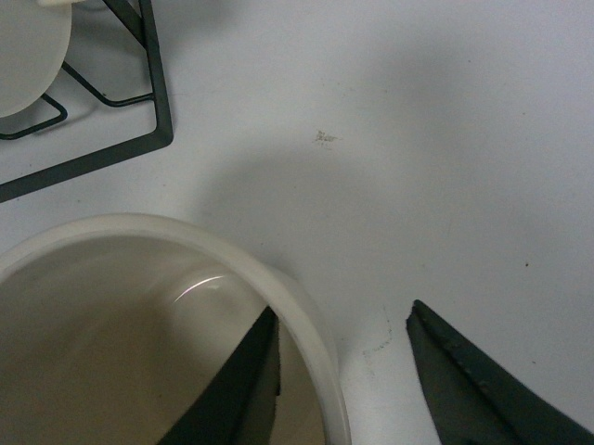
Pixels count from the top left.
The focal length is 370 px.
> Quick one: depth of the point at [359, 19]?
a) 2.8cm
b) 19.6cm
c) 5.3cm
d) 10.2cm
b) 19.6cm
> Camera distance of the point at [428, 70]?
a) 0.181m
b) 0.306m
a) 0.181m
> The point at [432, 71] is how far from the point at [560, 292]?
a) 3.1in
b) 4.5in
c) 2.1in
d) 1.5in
b) 4.5in
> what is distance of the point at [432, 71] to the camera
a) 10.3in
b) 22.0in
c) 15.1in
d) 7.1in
d) 7.1in
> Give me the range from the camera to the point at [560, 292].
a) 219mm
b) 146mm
b) 146mm
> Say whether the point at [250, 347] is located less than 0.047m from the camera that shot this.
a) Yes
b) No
b) No
